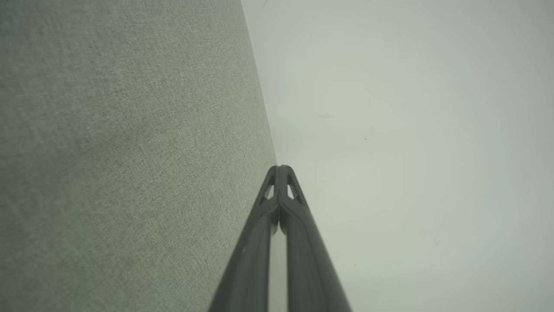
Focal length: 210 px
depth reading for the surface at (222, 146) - 208mm
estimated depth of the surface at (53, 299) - 86mm
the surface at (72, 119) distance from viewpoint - 95mm
